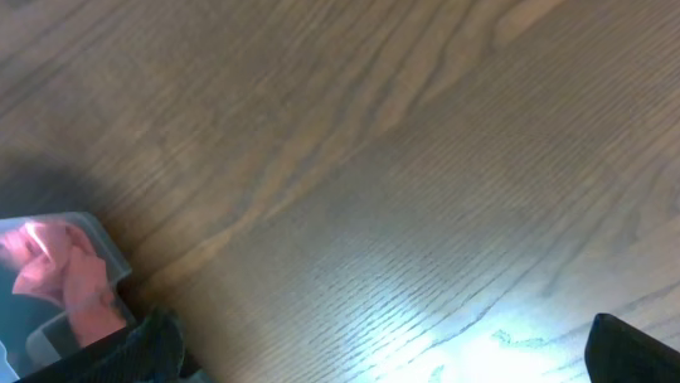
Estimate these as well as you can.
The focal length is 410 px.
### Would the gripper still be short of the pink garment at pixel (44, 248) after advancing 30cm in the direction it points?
No.

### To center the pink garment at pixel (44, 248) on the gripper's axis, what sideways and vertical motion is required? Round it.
Go 24cm to the left and 8cm down.

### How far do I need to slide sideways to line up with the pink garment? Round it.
Should be 24cm to the left.

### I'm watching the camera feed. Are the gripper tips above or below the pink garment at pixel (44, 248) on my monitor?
In the image, the gripper tips are below the pink garment at pixel (44, 248).

